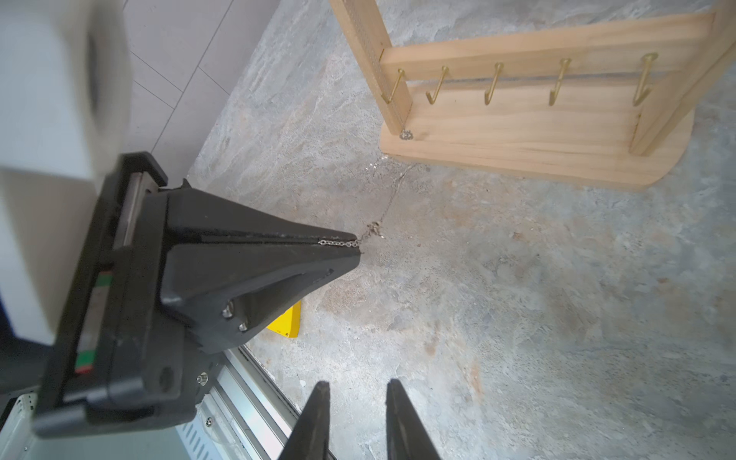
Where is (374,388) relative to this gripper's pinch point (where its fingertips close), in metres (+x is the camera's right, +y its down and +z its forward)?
(0.017, 0.086, 0.167)

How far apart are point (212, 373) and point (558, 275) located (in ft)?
1.359

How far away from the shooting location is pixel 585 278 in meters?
0.208

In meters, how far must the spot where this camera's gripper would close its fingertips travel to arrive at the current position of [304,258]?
0.061

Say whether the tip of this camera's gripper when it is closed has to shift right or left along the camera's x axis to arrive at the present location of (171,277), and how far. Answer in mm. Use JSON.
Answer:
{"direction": "left", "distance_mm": 69}

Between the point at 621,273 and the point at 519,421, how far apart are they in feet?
0.441

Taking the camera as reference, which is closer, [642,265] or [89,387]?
[89,387]

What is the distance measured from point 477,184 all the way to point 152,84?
63.4cm

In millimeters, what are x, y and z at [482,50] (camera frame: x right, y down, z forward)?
(93, -133, 191)

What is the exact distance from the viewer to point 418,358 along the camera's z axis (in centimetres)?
25.0

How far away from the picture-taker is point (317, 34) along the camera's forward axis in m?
0.459

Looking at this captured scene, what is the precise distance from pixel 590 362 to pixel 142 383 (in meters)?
0.273

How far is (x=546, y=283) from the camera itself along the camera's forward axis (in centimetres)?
21.9

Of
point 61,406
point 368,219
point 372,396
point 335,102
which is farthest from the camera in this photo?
point 335,102

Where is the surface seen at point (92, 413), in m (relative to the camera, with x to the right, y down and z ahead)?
(-0.082, 0.049, 0.080)

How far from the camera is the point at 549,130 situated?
0.237m

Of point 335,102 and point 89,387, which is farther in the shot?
point 335,102

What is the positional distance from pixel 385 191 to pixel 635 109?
0.224 m

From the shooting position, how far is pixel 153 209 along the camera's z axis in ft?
0.355

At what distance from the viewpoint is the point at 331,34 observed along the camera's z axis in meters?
0.439

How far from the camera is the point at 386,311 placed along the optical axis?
0.907 feet

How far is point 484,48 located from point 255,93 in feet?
1.475

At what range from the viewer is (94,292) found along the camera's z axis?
0.092 meters

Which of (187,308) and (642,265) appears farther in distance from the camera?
(642,265)

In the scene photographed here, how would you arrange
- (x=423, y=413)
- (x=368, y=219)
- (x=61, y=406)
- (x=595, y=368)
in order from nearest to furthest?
(x=61, y=406), (x=595, y=368), (x=423, y=413), (x=368, y=219)

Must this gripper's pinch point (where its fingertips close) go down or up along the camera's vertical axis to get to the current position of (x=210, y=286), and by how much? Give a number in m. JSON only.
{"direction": "up", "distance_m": 0.035}

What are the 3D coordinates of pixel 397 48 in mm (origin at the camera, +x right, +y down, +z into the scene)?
(36, -161, 227)
